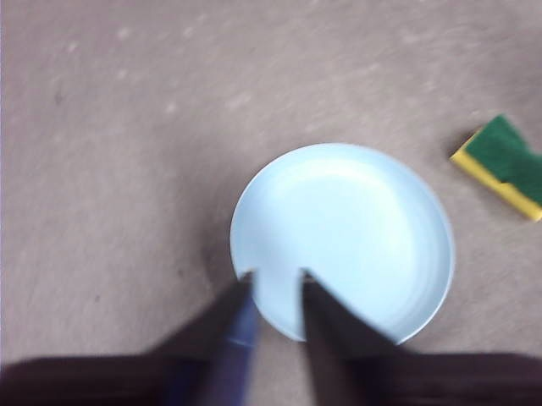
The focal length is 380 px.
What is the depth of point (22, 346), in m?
0.32
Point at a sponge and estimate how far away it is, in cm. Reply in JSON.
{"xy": [495, 156], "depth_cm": 39.1}
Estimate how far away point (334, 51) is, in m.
0.50
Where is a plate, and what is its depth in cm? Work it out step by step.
Position in the image: (337, 211)
Opposite edges: (230, 238), (453, 246)
Span in the image = √((453 − 230)² + (246 − 238)²) = 223 px
Actual span ≈ 20.5 cm
Distance from the camera = focal length × actual span / span in the image = 380 × 20.5 / 223 = 34.9 cm
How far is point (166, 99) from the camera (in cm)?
45.7
